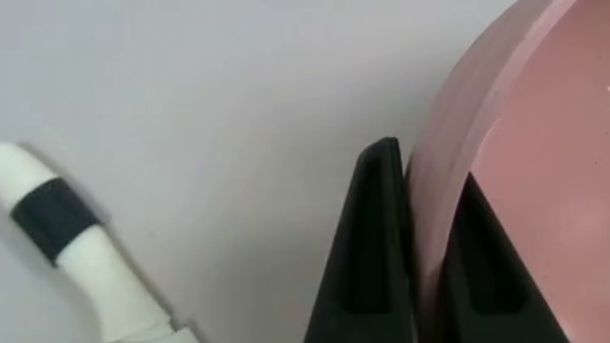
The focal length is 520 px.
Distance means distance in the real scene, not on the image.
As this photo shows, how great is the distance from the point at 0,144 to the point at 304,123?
0.15 metres

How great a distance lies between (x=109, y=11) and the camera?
0.988 ft

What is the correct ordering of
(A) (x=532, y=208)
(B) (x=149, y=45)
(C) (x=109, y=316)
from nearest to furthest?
(A) (x=532, y=208) < (C) (x=109, y=316) < (B) (x=149, y=45)

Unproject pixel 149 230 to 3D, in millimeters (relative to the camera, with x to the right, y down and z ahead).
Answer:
(-72, 28, 256)

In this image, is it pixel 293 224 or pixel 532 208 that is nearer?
pixel 532 208

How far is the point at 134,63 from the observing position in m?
0.29

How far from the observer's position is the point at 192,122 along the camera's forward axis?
0.29 m

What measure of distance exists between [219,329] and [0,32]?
7.06 inches

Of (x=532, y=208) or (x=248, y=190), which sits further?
(x=248, y=190)

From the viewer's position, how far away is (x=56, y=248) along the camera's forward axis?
0.23 metres

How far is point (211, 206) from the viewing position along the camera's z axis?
27.2 centimetres

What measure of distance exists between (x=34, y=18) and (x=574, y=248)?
0.28m

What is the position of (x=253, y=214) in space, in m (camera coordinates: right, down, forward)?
(-0.026, 0.022, 0.277)

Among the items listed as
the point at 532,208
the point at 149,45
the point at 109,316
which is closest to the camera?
the point at 532,208

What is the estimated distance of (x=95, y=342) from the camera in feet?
0.75

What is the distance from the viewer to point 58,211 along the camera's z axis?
0.768ft

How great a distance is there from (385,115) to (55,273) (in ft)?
0.60

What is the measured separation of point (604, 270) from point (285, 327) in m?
0.15

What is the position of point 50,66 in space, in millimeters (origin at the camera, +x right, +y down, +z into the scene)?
(-124, -52, 277)

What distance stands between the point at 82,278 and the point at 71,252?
0.01 m

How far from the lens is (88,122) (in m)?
0.27

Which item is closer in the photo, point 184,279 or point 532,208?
point 532,208

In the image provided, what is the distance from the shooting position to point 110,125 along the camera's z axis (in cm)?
27.4
